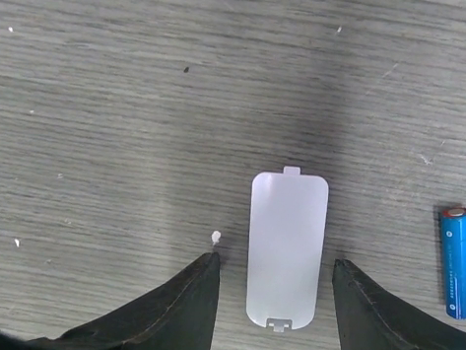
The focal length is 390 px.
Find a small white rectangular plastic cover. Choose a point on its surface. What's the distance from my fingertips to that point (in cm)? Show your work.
Where the fingertips would meet: pixel (275, 267), depth ≈ 14.9 cm
Small white rectangular plastic cover: pixel (288, 208), depth ≈ 13.9 cm
Forward = object depth − fingertip depth = 13.9 − 14.9 = -1.0 cm
Right of the fingertips ≈ 0.5 cm
Down from the fingertips ≈ -2.2 cm
Total distance = √(forward² + right² + down²) = √((-1.0)² + 0.5² + (-2.2)²) = 2.5 cm
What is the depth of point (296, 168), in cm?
13.6
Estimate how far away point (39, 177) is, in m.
0.142
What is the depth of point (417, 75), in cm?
12.5
